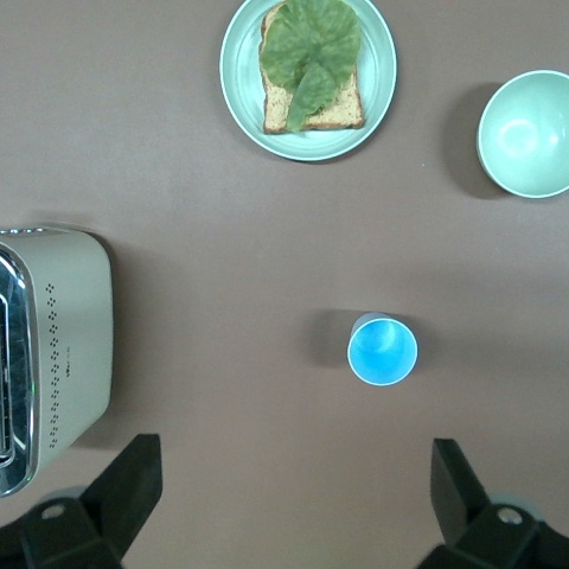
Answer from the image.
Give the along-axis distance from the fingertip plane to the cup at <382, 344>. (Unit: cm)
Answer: 41.8 cm
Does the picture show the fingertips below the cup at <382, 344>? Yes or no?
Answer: yes
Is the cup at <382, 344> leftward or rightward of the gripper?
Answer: right
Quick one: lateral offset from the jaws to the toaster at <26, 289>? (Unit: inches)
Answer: left: 10.0 in
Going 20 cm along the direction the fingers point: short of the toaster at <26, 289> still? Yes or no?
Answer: yes
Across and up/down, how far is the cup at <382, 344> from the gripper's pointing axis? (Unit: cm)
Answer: right: 8.1 cm; down: 4.4 cm
